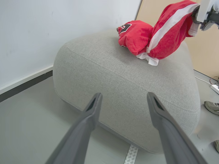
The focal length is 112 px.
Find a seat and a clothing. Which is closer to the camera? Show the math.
Seat: pixel (124, 75), depth: about 34.6 cm
Clothing: pixel (169, 32), depth: about 31.5 cm
Depths: 31.5 < 34.6
Closer to the camera: clothing
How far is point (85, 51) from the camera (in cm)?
37.1
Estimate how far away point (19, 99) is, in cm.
51.7
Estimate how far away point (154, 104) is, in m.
0.09
